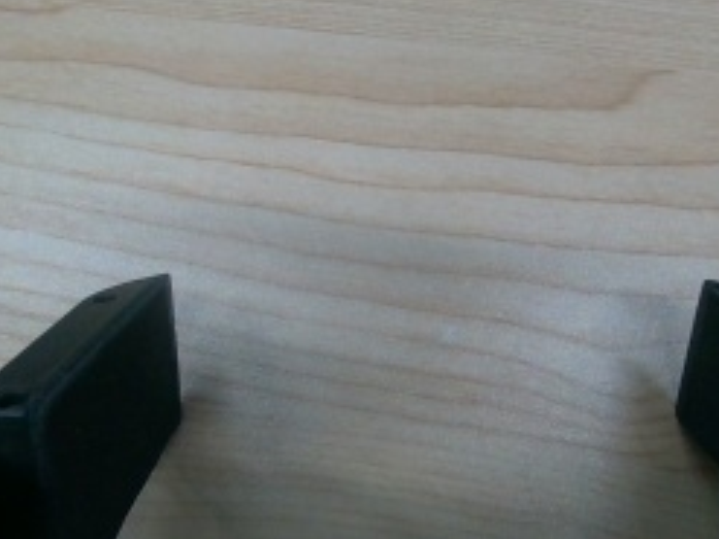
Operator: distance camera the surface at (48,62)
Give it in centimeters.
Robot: The depth is 13.9 cm.
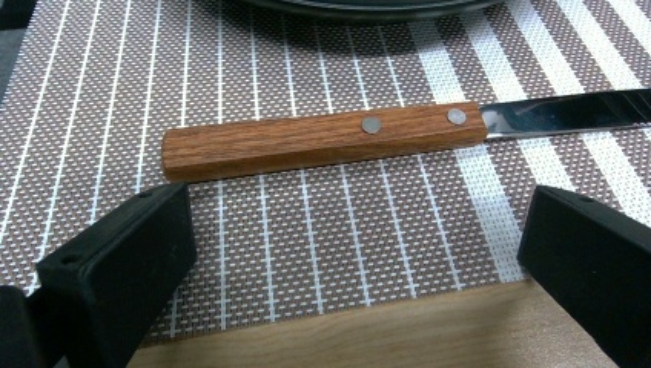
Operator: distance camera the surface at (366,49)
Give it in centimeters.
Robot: The depth is 12.9 cm.
